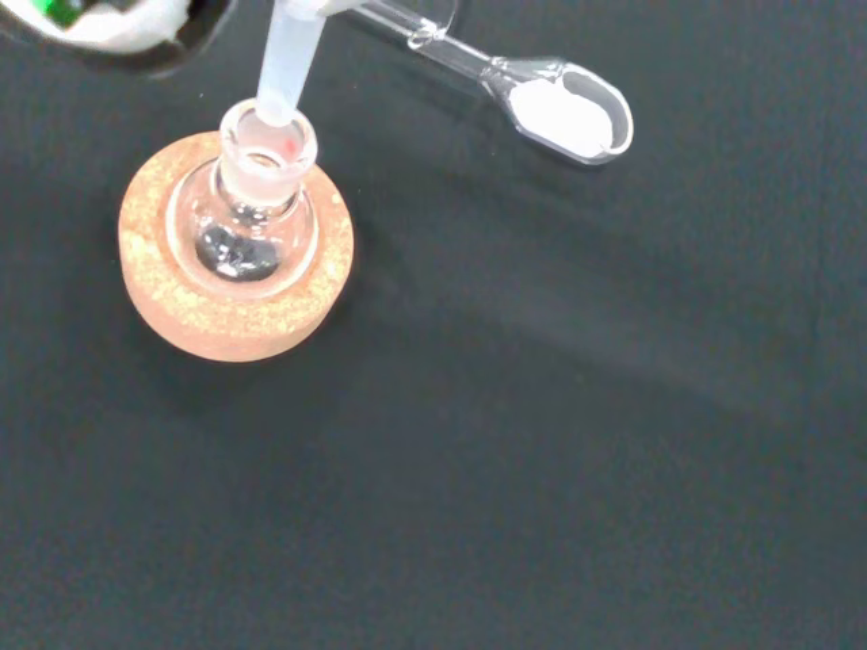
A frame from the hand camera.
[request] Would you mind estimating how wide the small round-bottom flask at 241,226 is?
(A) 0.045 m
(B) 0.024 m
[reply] (A) 0.045 m
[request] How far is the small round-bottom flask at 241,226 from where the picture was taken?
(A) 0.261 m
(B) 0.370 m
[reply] (A) 0.261 m
